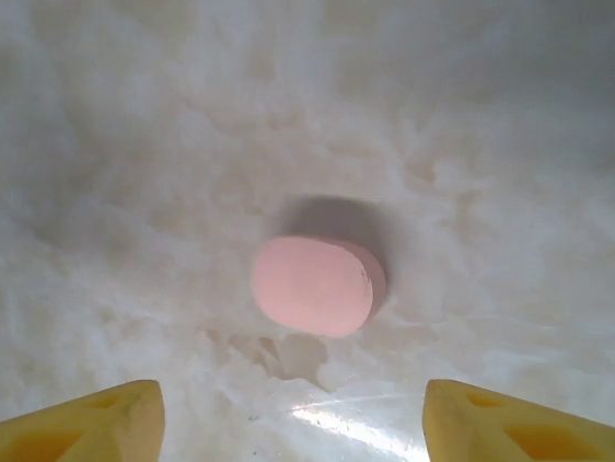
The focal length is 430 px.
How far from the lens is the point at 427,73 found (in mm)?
180

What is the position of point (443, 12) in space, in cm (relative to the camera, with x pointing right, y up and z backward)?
(5.5, 8.8, -17.6)

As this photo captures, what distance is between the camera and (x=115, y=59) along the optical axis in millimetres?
269

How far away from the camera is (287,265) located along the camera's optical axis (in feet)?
0.615

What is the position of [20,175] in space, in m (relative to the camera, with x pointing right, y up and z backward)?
(-0.226, 0.043, -0.328)

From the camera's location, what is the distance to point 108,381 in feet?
0.946

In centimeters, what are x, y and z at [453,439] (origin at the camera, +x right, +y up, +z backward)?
(2.7, -3.8, -7.8)

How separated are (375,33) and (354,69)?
1.7cm

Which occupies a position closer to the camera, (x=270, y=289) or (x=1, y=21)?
(x=270, y=289)

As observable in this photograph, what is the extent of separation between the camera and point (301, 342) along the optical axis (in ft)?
0.702

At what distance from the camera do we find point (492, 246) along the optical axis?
0.171 m

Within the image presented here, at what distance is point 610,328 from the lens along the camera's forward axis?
15.4 centimetres

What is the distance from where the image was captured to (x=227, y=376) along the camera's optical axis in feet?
0.779

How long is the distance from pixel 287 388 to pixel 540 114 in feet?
0.548

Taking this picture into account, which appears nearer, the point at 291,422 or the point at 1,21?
the point at 291,422

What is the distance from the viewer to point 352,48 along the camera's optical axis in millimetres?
194

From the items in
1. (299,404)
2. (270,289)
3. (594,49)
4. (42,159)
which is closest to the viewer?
(594,49)

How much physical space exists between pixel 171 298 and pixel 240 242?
2.50 inches

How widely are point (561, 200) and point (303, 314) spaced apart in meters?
0.108

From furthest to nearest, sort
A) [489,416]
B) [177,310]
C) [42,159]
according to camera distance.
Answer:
1. [42,159]
2. [177,310]
3. [489,416]

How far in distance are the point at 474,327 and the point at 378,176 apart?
7.5 centimetres

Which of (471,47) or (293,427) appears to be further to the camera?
(293,427)

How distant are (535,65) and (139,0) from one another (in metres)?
0.222
